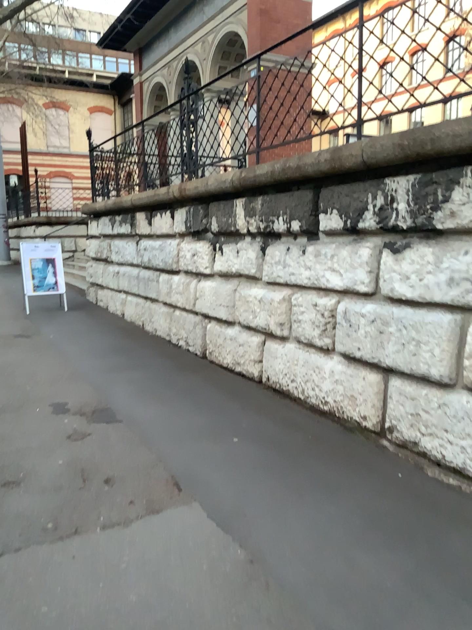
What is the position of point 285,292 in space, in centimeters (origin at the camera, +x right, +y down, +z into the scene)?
(42, -13, 442)

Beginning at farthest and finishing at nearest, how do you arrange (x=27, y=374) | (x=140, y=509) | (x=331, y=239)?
(x=27, y=374) → (x=331, y=239) → (x=140, y=509)

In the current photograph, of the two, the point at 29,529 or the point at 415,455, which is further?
the point at 415,455

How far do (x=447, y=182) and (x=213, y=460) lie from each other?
2.19m

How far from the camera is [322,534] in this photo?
2.52 m

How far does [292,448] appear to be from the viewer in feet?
11.4

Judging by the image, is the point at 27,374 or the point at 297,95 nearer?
the point at 297,95

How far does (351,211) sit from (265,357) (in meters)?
1.55

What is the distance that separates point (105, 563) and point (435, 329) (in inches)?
84.8

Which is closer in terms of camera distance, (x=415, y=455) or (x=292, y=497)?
(x=292, y=497)

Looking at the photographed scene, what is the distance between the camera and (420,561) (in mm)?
2330

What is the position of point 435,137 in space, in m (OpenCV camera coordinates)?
(1.13, -0.96, 2.95)

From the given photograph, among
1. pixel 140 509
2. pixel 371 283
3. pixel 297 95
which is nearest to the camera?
pixel 140 509

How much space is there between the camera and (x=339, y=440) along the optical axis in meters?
3.58

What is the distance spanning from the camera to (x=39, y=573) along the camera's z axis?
7.35 ft

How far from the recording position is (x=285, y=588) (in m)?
2.16

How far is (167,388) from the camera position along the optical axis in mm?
4680

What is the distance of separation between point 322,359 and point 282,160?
5.44 ft

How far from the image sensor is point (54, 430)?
147 inches

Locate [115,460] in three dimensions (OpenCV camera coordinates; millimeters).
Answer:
(-755, 961, 3311)

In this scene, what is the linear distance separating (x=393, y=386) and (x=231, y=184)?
8.35 feet

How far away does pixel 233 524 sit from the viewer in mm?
2625

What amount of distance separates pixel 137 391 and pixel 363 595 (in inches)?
113
